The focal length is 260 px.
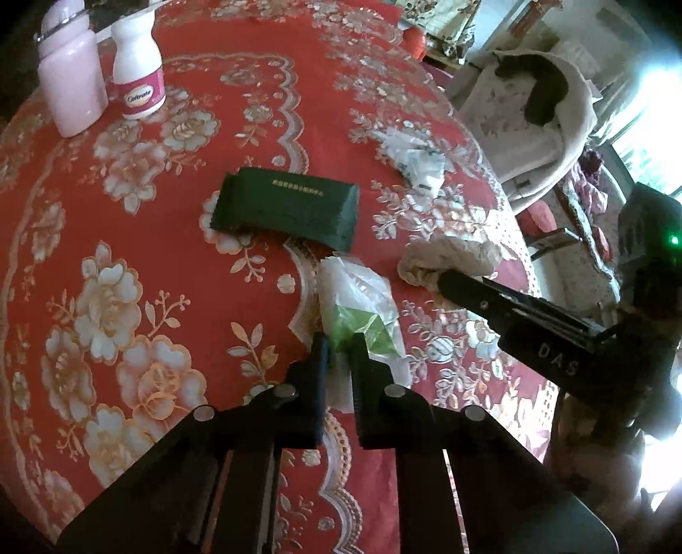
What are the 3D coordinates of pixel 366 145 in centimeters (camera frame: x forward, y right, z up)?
(21.8, 2.7, 12.2)

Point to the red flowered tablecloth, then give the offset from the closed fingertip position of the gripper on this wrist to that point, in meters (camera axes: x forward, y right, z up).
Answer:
[128,256], offset (-0.006, -0.130, 0.048)

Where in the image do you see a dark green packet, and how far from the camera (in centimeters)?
(286,209), 14.5 centimeters

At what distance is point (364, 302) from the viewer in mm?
132

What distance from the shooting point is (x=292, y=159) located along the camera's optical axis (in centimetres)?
18.6

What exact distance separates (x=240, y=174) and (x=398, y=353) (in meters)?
0.136

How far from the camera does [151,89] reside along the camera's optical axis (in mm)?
140

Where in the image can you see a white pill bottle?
[139, 73]

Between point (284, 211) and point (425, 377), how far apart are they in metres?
0.135

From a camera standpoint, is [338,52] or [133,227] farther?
[338,52]

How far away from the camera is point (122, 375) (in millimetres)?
102

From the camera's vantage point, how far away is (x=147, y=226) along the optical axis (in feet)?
0.442

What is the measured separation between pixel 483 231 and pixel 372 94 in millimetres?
209

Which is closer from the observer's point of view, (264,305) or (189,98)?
(264,305)

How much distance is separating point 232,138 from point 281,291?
134 millimetres

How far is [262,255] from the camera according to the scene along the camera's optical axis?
0.153m

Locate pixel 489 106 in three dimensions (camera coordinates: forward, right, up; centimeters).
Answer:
(60.8, 48.9, 55.4)

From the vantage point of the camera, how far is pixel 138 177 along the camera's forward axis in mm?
142

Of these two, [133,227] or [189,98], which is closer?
[133,227]

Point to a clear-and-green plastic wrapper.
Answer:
[358, 294]

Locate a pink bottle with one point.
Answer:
(70,85)

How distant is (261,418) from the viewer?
0.221ft
